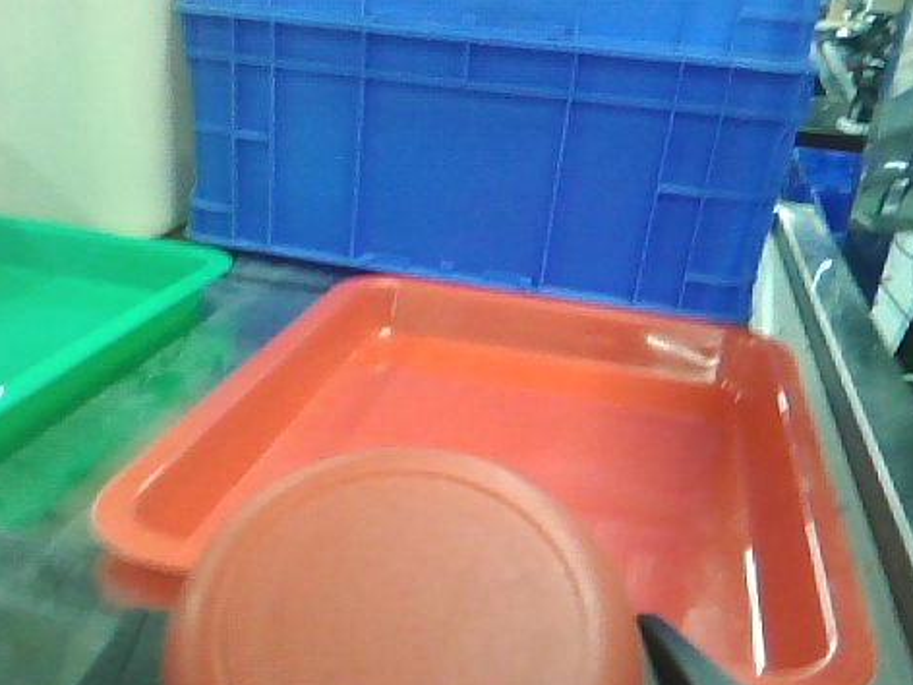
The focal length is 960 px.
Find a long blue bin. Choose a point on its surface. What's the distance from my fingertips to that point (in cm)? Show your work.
Where the fingertips would meet: at (393, 667), depth ≈ 12.0 cm
Long blue bin: at (476, 138), depth ≈ 63.5 cm
Forward = object depth - fingertip depth = 63.5 - 12.0 = 51.5 cm
Right of the fingertips ≈ 5.6 cm
Down from the fingertips ≈ -22.3 cm
Total distance = √(forward² + right² + down²) = √(51.5² + 5.6² + (-22.3)²) = 56.4 cm
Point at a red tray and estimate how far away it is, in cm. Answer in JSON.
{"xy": [664, 424], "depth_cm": 50.0}
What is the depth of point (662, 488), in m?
0.44
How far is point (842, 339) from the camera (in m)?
0.58
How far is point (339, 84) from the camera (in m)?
0.65
